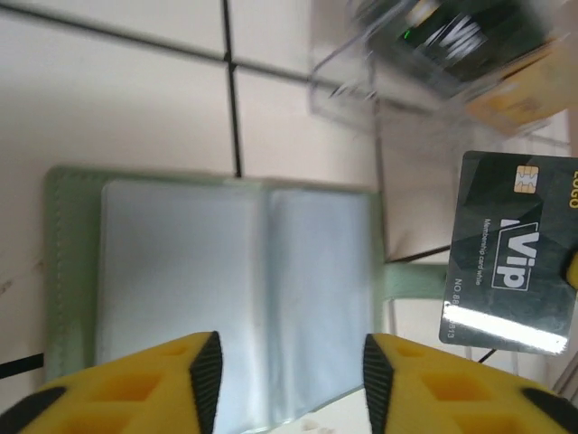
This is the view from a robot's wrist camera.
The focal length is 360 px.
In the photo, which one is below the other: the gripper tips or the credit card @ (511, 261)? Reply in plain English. In the photo, the gripper tips are below the credit card @ (511, 261).
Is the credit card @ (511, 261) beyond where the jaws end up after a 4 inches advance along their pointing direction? no
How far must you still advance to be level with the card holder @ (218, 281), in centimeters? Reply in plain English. In the gripper's forward direction, the gap from the tips to the card holder @ (218, 281) measures 3.6 centimeters.
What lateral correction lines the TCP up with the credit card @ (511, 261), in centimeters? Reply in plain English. The horizontal offset in the image from the tool tip to the credit card @ (511, 261) is 9.5 centimeters right.
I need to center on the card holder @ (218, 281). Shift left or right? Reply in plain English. Relative to my fingers, the card holder @ (218, 281) is on my left.
